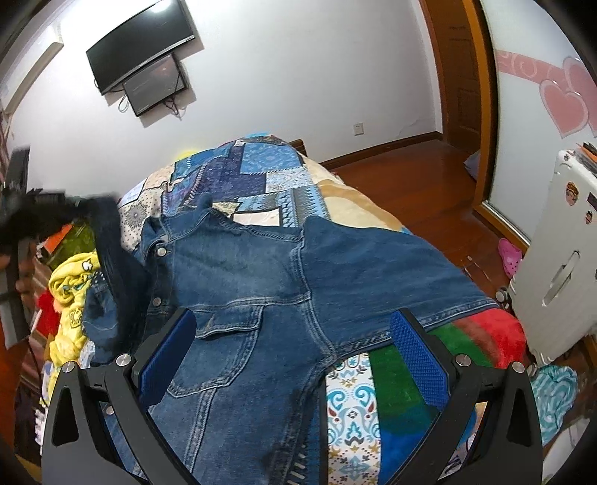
- foreground pick, the point at 237,310 vs the point at 279,65: The point at 237,310
- foreground pick, the point at 355,280 vs the point at 304,141: The point at 355,280
- foreground pick, the point at 424,137 vs the point at 127,372: The point at 127,372
- depth to the point at 347,308: 0.242 m
